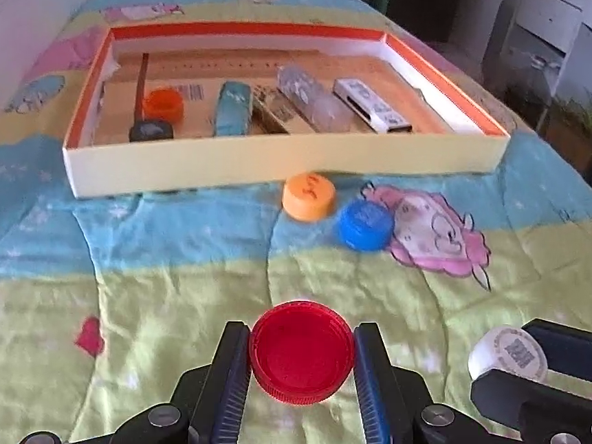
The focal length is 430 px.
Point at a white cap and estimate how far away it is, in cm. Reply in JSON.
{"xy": [507, 353], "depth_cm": 13.4}
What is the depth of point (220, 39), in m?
0.397
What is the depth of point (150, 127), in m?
0.260
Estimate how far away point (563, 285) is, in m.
0.226
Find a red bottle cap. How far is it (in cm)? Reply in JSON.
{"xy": [303, 361], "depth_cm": 11.5}
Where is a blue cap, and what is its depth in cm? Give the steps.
Location: (365, 225)
Opposite edges: (338, 214), (391, 237)
Span in the image = √((391 − 338)² + (237 − 214)²) = 58 px
True span ≈ 3.1 cm
Depth = focal length × true span ÷ span in the image = 430 × 3.1 ÷ 58 = 23.0 cm
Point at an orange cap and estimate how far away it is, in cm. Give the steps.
Location: (311, 196)
Opposite edges: (282, 199), (336, 196)
Span in the image = √((336 − 282)² + (199 − 196)²) = 54 px
True span ≈ 3.0 cm
Depth = focal length × true span ÷ span in the image = 430 × 3.0 ÷ 54 = 23.9 cm
